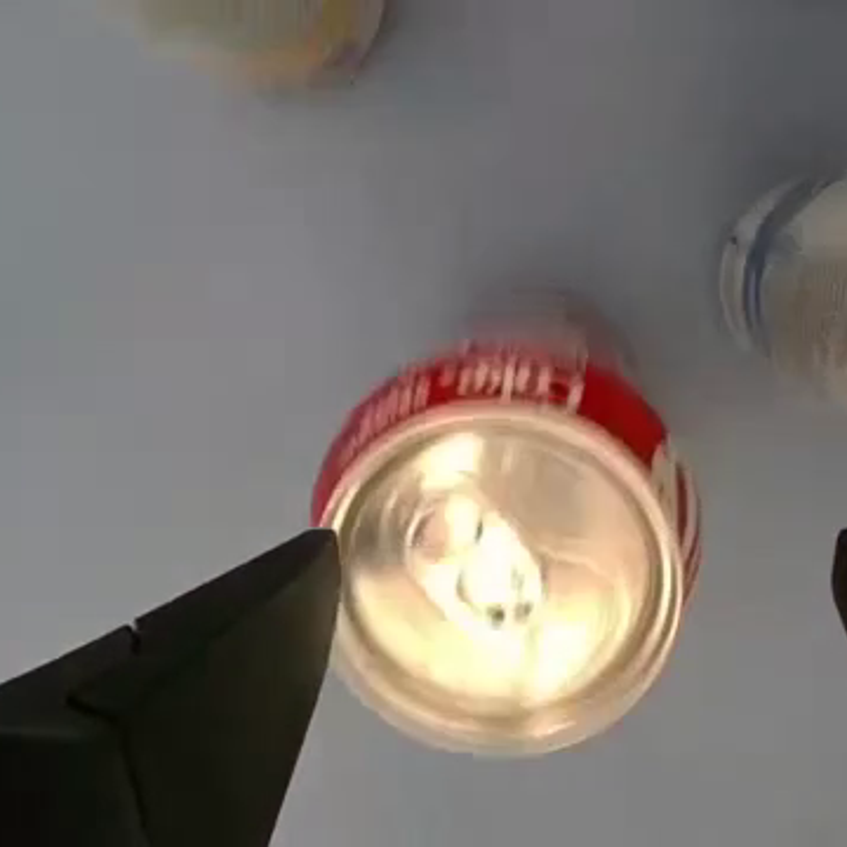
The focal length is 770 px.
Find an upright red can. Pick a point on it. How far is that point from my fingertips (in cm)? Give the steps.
Where the fingertips would meet: at (588, 564), depth: about 11.0 cm
Upright red can: at (509, 547), depth: about 10.2 cm
Forward = object depth - fingertip depth = 10.2 - 11.0 = -0.8 cm
Right of the fingertips: about -1.1 cm
Down from the fingertips: about -0.4 cm
Total distance = sqrt(forward^2 + right^2 + down^2) = sqrt((-0.8)^2 + (-1.1)^2 + (-0.4)^2) = 1.4 cm
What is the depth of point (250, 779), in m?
0.08
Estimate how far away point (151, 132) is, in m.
0.21
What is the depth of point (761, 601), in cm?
23.4
